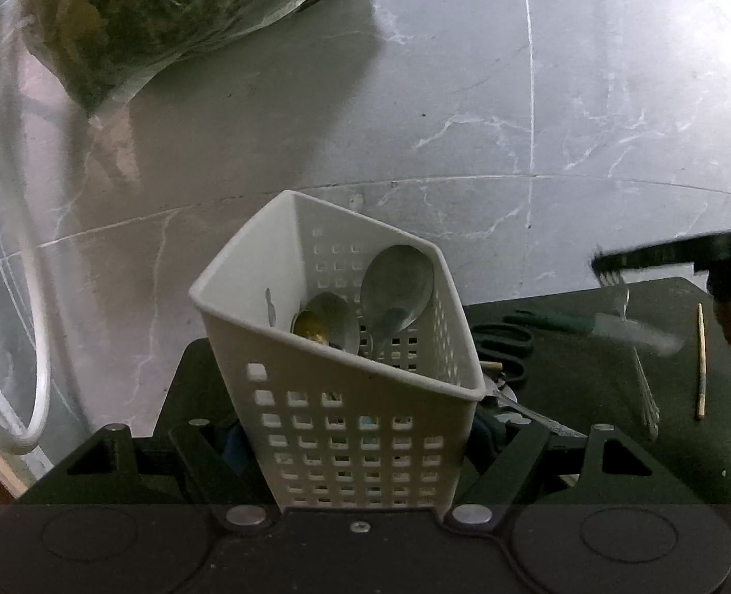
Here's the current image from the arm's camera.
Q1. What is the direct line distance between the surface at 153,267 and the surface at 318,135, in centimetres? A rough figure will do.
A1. ~21cm

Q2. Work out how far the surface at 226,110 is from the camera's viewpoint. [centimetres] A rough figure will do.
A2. It's 29cm away.

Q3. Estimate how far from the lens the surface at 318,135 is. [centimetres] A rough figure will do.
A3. The camera is 31cm from the surface at 318,135.

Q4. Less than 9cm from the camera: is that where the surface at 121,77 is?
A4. No

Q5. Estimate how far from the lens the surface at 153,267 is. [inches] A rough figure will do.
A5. It's 14in away.

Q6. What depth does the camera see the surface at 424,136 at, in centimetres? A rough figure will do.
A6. 31cm from the camera.

